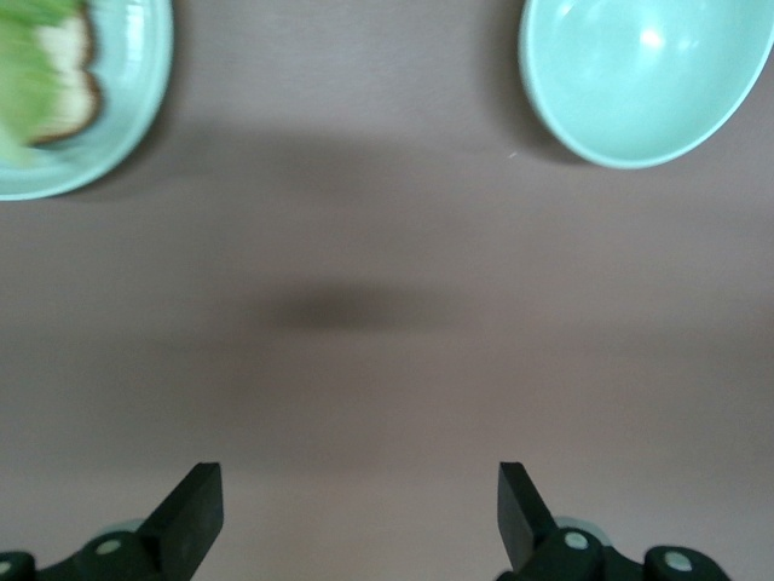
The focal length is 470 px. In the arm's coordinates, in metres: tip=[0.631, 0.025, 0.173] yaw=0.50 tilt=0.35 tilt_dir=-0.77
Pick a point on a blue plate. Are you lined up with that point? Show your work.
Blue plate: at (133, 29)
Going straight down, the gripper lands at: (347, 283)
Gap right in the picture ≈ -0.105 m
Gap up in the picture ≈ 0.154 m
Picture right, in the arm's axes = (cos(yaw), sin(yaw)) = (cos(0.50), sin(0.50)) = (0.878, 0.479)
Picture up, in the arm's axes = (-sin(yaw), cos(yaw)) = (-0.479, 0.878)
Move = gap right × picture right + gap up × picture up = -0.105 × (0.878, 0.479) + 0.154 × (-0.479, 0.878) = (-0.166, 0.085) m
Goal = tip + move = (0.631, 0.025) + (-0.166, 0.085) = (0.465, 0.110) m
Length of the move = √((-0.166)² + 0.085²) = 0.186 m
Lined up (within 0.02 m)? 0.186 ≥ 0.02, so no
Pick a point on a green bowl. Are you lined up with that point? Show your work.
Green bowl: at (633, 81)
Going straight down, the gripper lands at: (347, 283)
Gap right in the picture ≈ 0.178 m
Gap up in the picture ≈ 0.125 m
Picture right, in the arm's axes = (cos(yaw), sin(yaw)) = (cos(0.50), sin(0.50)) = (0.878, 0.479)
Picture up, in the arm's axes = (-sin(yaw), cos(yaw)) = (-0.479, 0.878)
Move = gap right × picture right + gap up × picture up = 0.178 × (0.878, 0.479) + 0.125 × (-0.479, 0.878) = (0.096, 0.195) m
Goal = tip + move = (0.631, 0.025) + (0.096, 0.195) = (0.727, 0.220) m
Length of the move = √(0.096² + 0.195²) = 0.217 m
Lined up (within 0.02 m)? 0.217 ≥ 0.02, so no
